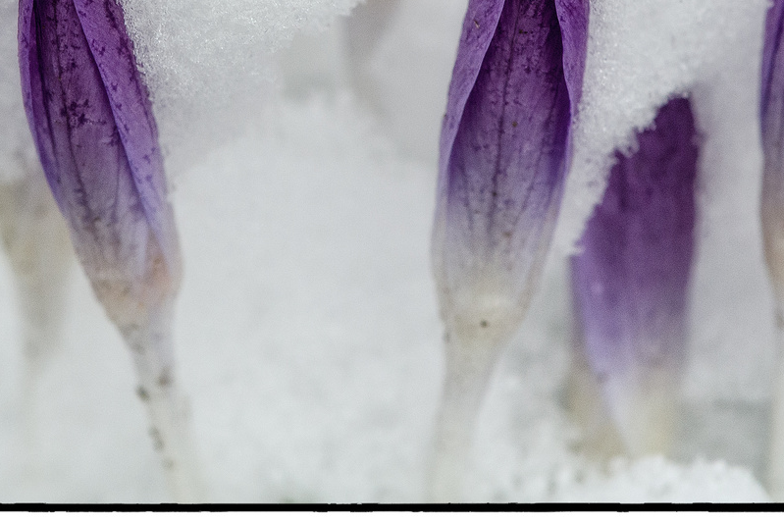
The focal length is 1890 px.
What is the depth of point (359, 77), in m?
0.15
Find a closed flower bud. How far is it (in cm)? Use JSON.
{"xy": [642, 279], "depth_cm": 14.4}
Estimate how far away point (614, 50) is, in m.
0.14
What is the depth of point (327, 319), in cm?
15.5
